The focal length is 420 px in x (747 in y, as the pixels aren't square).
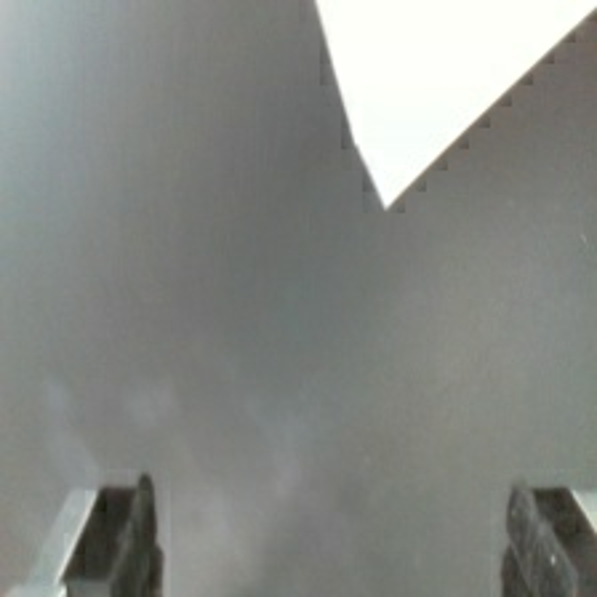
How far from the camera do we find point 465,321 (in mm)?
141

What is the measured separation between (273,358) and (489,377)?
0.245 ft

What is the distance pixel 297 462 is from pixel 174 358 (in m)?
0.05

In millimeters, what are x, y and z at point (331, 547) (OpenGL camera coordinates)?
(11, -54, -159)

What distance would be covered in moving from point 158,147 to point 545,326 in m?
0.13

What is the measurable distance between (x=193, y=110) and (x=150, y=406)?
0.193 feet

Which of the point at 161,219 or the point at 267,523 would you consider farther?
the point at 267,523

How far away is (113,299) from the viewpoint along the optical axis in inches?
5.28

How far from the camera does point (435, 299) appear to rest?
13.9cm

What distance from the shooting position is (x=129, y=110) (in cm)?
12.2

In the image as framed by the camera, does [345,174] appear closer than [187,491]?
Yes

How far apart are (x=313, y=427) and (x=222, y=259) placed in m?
0.05

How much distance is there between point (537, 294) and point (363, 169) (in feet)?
0.21

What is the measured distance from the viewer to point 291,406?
0.15m

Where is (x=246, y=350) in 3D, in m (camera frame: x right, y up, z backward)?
(-0.019, -0.011, -0.140)

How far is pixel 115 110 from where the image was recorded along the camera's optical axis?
12.2 centimetres

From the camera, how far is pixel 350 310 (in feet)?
0.46

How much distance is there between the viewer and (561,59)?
12.4 centimetres

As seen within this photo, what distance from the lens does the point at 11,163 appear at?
12.4 cm

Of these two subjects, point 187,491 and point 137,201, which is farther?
point 187,491

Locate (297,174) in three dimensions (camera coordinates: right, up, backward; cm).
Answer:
(-0.2, 2.0, -12.8)
